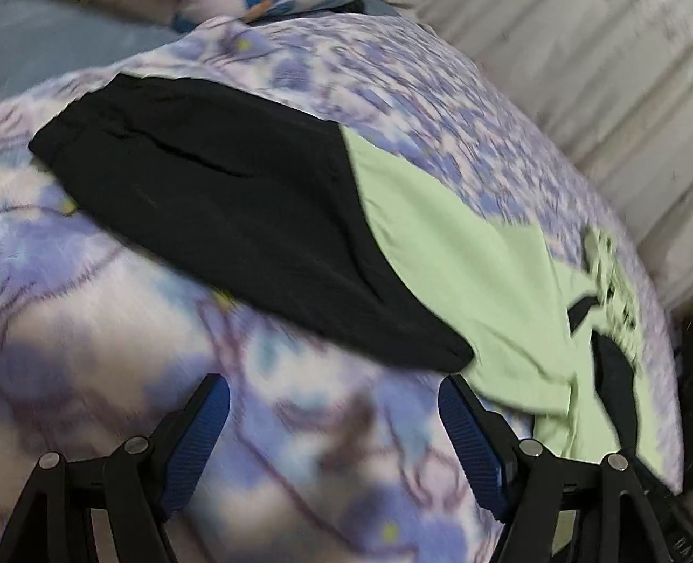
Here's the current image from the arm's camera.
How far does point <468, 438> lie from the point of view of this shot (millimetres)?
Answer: The camera is 83 millimetres from point <468, 438>.
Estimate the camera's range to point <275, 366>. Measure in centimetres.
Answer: Its depth is about 13.1 centimetres.
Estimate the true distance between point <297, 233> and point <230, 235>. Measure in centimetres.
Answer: Roughly 3.8 centimetres.
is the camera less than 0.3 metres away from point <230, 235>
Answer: Yep
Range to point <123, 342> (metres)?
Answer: The depth is 0.101 metres.
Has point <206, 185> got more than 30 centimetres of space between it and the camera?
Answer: Nope
